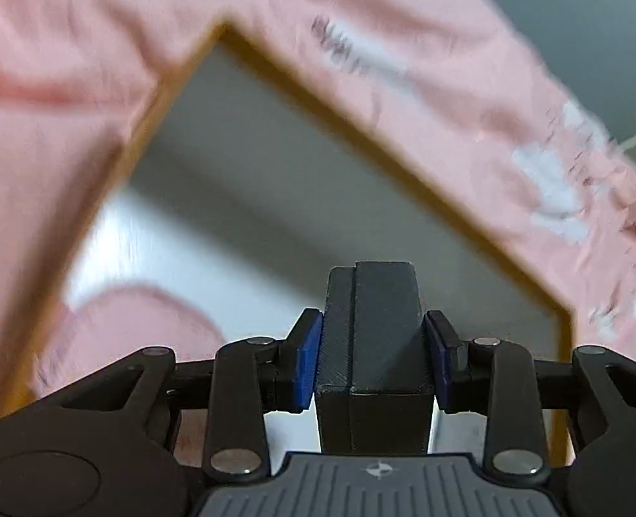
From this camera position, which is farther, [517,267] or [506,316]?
[506,316]

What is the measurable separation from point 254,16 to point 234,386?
287mm

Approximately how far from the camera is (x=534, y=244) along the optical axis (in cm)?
54.5

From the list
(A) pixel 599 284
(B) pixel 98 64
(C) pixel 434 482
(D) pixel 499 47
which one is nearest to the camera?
(C) pixel 434 482

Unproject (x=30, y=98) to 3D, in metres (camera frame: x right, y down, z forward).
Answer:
(-0.138, -0.070, 0.187)

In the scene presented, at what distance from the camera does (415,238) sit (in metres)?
0.266

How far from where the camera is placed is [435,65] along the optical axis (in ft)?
1.530

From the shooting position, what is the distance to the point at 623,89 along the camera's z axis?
1649 mm

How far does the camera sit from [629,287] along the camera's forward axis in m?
0.820

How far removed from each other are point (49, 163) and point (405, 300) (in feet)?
0.516

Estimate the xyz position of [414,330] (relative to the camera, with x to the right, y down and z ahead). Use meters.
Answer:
(0.027, 0.021, 0.135)

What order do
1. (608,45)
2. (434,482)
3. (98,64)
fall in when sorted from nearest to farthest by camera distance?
(434,482) < (98,64) < (608,45)

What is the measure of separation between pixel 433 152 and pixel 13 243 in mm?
343

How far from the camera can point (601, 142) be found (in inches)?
38.84

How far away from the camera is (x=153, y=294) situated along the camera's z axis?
0.198 meters

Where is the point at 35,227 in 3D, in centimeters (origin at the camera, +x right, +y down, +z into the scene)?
(-12.1, -1.0, 17.9)

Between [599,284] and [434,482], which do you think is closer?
[434,482]

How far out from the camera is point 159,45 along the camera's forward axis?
0.241m

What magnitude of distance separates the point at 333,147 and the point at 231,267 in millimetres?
96

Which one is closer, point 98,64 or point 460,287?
point 98,64

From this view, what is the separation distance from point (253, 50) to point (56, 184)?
104 mm

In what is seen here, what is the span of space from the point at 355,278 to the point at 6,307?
143 millimetres

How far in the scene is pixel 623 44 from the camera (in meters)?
1.506
